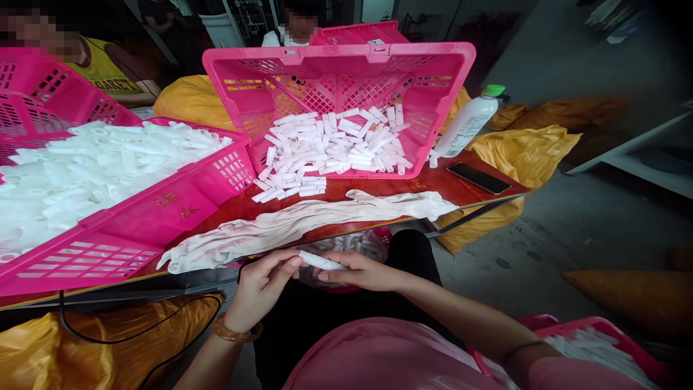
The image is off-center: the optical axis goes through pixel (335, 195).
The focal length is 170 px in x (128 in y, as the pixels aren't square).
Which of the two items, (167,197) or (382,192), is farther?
(382,192)

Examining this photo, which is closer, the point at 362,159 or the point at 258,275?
the point at 258,275

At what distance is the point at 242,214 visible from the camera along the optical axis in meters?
0.442

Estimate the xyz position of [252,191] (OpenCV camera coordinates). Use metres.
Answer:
(-0.246, -0.017, 0.502)

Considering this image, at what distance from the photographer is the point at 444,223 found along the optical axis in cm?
93.2

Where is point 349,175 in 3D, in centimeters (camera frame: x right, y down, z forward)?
(4.3, -8.6, 52.2)

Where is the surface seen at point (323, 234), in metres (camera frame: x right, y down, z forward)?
(-0.028, 0.120, 0.399)

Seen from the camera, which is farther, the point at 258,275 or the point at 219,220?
the point at 219,220

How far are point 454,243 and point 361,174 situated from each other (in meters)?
0.924

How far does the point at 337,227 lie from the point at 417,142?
0.364m

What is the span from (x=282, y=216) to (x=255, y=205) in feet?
0.369

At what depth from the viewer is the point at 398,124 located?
0.518 metres

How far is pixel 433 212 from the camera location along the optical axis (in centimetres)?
42.5

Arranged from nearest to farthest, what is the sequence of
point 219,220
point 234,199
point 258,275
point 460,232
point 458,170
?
point 258,275
point 219,220
point 234,199
point 458,170
point 460,232

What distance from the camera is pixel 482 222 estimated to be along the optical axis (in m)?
0.861

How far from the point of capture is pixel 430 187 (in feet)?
1.635

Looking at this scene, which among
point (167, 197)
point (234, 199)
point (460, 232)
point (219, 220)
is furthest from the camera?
point (460, 232)

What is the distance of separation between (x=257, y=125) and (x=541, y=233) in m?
1.889

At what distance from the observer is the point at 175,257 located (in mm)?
356

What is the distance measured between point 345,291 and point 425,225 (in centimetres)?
79.7

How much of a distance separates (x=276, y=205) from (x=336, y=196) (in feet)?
0.548

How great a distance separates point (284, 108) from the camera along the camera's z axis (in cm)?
51.6

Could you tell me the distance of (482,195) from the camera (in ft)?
1.571
